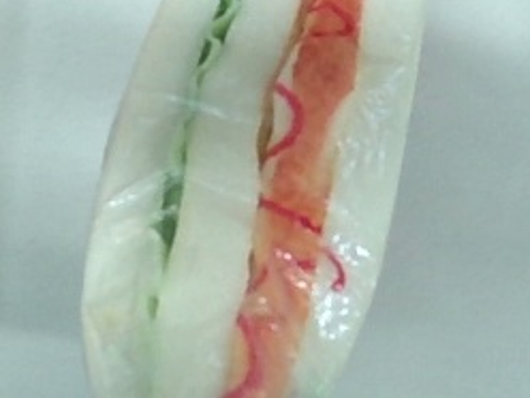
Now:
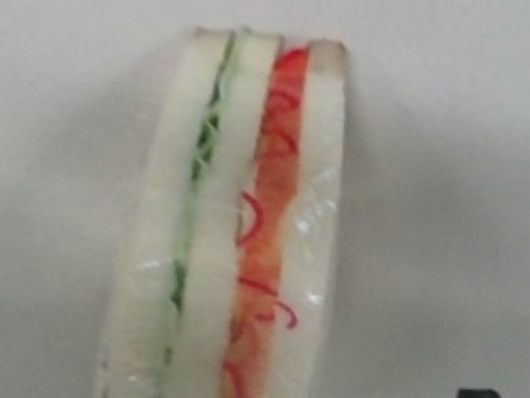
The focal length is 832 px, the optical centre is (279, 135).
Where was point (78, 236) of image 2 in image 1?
hidden
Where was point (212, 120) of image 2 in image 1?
moved
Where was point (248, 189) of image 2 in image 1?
moved
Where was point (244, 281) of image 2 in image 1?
moved
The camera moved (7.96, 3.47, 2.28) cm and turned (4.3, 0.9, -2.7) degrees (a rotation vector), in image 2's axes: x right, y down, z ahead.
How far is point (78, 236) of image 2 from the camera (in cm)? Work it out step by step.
Same point in image 1: hidden, so can't triangulate
Estimated depth ≈ 26.3 cm
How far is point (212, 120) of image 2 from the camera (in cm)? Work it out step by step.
Same point in image 1: it moved, so can't triangulate
Estimated depth ≈ 21.9 cm
